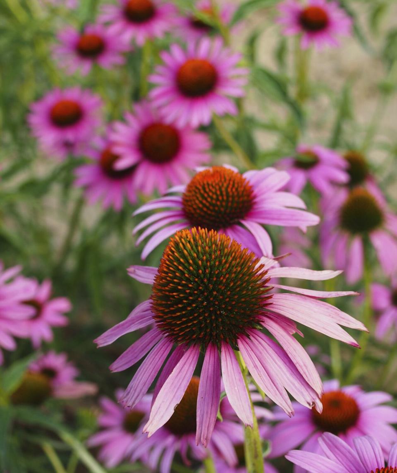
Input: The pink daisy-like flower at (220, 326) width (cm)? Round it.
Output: approximately 9 cm
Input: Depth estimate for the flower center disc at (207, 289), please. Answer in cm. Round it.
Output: approximately 27 cm
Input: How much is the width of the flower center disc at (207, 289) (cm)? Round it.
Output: approximately 4 cm
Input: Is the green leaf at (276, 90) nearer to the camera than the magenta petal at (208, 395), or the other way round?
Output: the magenta petal
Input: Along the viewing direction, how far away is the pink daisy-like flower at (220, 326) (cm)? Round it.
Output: approximately 26 cm
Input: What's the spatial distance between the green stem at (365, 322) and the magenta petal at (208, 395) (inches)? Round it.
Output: approximately 7 in
